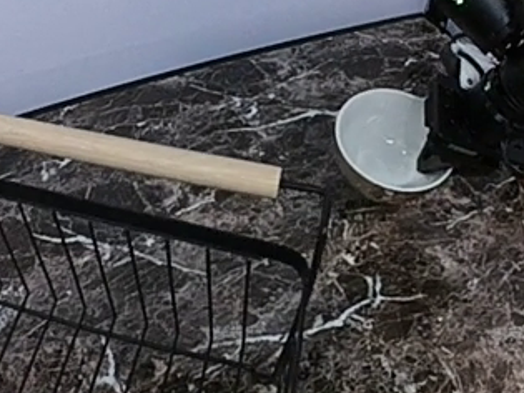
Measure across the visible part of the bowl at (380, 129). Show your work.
Real span ≈ 10.7 cm
Opposite edges: (365, 93), (406, 193)
Span in the image = √((406 - 365)² + (193 - 93)²) = 108 px
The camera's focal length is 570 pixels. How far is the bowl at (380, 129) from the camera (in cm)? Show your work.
Depth = focal length · real span / span in the image = 570 · 10.7 / 108 = 56.5 cm
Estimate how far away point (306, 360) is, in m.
0.44
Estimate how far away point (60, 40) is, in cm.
59.6
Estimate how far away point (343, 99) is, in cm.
69.6
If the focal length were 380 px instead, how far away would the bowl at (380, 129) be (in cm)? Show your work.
Depth = focal length · real span / span in the image = 380 · 10.7 / 108 = 37.6 cm
